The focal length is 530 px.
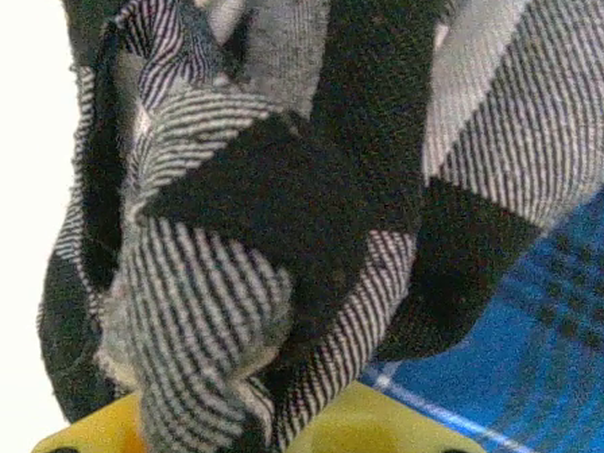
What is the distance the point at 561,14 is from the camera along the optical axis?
7.6 cm

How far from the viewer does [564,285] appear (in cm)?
20.7

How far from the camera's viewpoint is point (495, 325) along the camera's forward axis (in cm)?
19.5

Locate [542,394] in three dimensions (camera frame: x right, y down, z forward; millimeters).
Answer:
(83, 58, 193)

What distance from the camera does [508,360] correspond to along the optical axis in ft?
0.634

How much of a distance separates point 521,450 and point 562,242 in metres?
0.079

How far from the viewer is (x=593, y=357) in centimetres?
20.0

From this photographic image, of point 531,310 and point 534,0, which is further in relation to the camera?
point 531,310

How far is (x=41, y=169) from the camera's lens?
0.308 meters

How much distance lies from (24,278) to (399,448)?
282mm

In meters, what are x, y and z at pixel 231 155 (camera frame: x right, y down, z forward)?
(-0.007, -0.007, 0.053)

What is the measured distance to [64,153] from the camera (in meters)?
0.314

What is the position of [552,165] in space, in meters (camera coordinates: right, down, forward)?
(0.035, -0.009, 0.077)

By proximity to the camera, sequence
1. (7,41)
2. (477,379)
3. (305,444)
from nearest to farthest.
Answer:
1. (305,444)
2. (477,379)
3. (7,41)

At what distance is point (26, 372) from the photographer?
28.1cm

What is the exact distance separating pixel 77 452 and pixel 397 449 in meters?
0.038

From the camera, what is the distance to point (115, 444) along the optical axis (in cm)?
6.4

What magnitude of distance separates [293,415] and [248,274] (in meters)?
0.023

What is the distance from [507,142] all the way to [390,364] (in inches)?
4.93

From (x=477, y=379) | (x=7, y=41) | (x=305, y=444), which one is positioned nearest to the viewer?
(x=305, y=444)

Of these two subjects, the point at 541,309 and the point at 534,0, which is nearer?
the point at 534,0

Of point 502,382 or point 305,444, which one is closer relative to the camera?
point 305,444

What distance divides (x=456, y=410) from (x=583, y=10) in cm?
14.6
